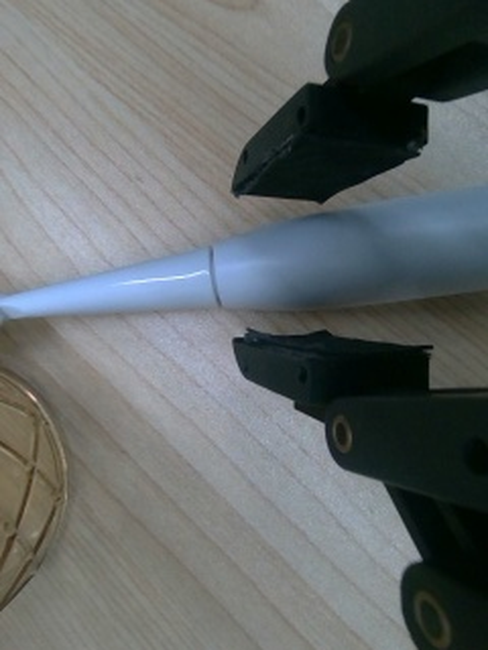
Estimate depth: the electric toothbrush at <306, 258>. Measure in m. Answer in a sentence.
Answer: Along the camera's viewing axis, the electric toothbrush at <306, 258> is 0.101 m out.
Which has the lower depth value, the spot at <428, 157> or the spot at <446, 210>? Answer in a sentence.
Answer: Comparing the spot at <428, 157> and the spot at <446, 210>, the smaller distance from the camera belongs to the spot at <446, 210>.
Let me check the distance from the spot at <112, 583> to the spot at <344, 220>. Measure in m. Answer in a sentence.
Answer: From the spot at <112, 583> to the spot at <344, 220> it is 0.116 m.
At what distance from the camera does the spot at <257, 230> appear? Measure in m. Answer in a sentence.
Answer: From the lens, the spot at <257, 230> is about 0.105 m away.
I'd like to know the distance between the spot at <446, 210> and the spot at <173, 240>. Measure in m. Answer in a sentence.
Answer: The spot at <446, 210> and the spot at <173, 240> are 0.070 m apart.
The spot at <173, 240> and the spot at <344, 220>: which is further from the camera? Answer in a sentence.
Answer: Between the spot at <173, 240> and the spot at <344, 220>, the more distant from the lens is the spot at <173, 240>.
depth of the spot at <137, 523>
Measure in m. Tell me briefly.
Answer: The depth of the spot at <137, 523> is 0.125 m.
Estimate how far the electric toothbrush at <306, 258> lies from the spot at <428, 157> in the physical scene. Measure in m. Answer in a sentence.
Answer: The electric toothbrush at <306, 258> lies at a distance from the spot at <428, 157> of about 0.050 m.
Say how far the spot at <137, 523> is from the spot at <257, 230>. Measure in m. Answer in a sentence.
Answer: The real-world distance between the spot at <137, 523> and the spot at <257, 230> is approximately 0.087 m.
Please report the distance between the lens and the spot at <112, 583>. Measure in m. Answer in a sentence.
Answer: The range from the camera to the spot at <112, 583> is 0.125 m.
